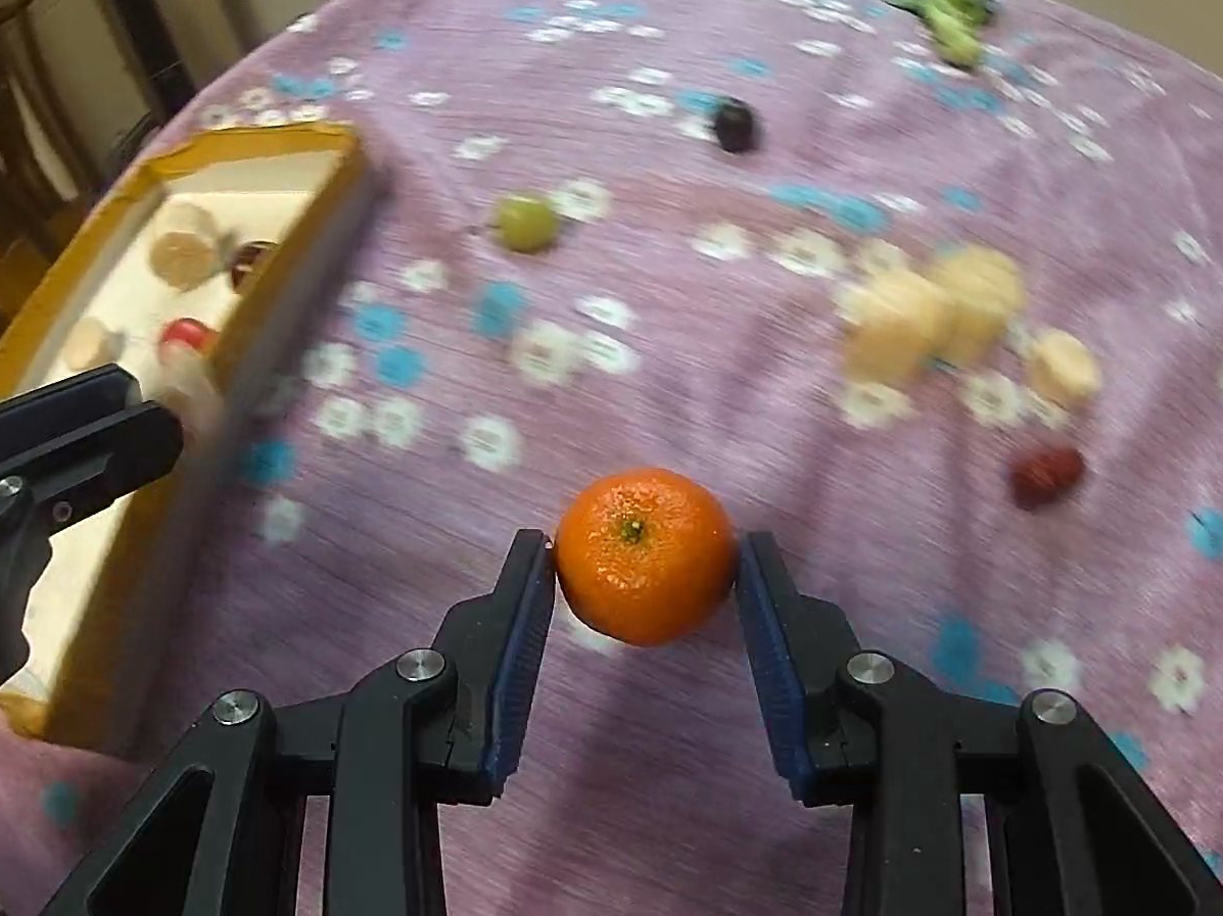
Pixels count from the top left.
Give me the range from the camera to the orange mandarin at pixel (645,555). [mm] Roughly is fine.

Estimated at 108 millimetres.

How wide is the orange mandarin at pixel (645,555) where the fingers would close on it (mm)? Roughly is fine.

34 millimetres wide.

